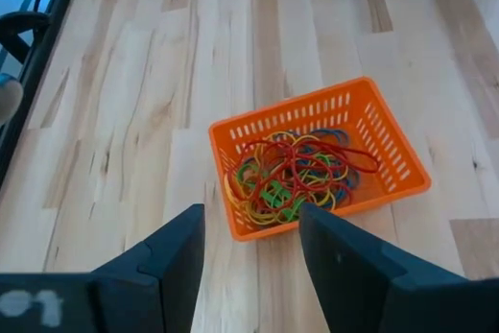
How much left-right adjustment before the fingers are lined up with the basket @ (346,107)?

Right by 10.5 centimetres.

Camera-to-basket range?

Roughly 29.9 centimetres.

